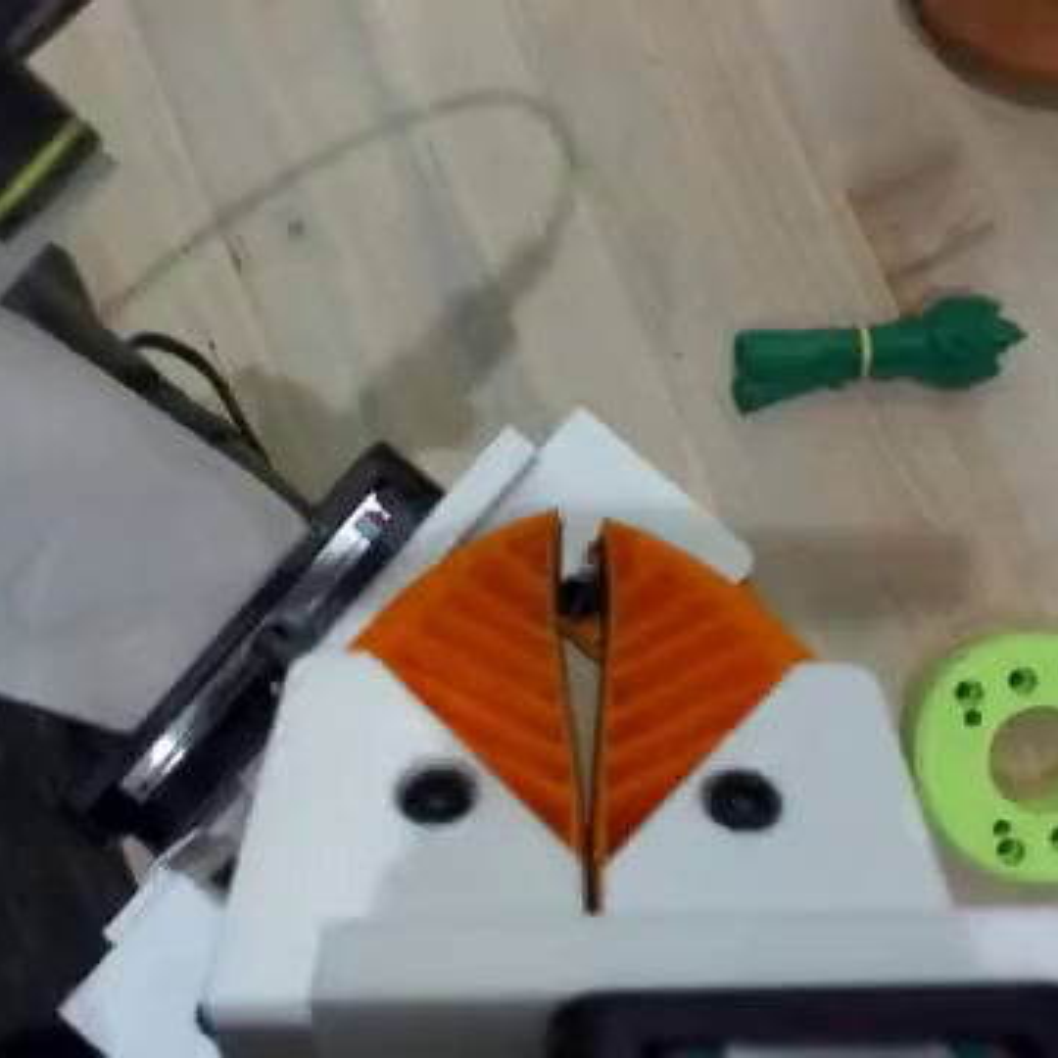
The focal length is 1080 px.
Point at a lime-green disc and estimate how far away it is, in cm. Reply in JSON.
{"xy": [1053, 833], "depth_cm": 38.8}
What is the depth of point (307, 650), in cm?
22.2
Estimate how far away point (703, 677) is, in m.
0.159
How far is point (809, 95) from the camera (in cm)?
40.7
